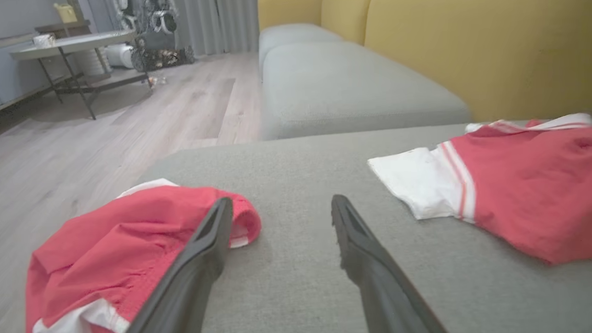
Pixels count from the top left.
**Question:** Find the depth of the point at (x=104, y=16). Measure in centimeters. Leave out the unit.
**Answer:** 295

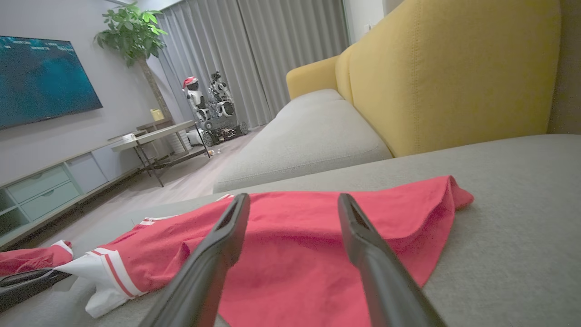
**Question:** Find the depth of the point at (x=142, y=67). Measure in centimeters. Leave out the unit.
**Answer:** 305

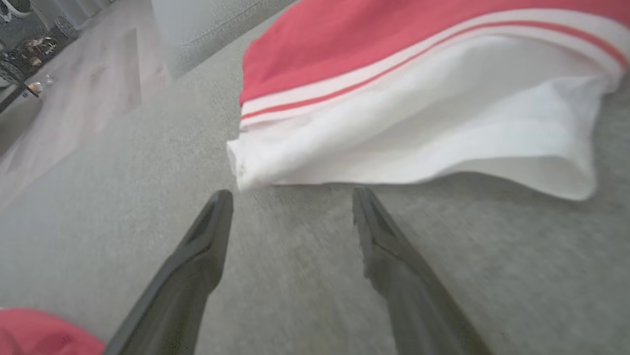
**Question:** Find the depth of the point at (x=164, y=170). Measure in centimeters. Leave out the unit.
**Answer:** 18

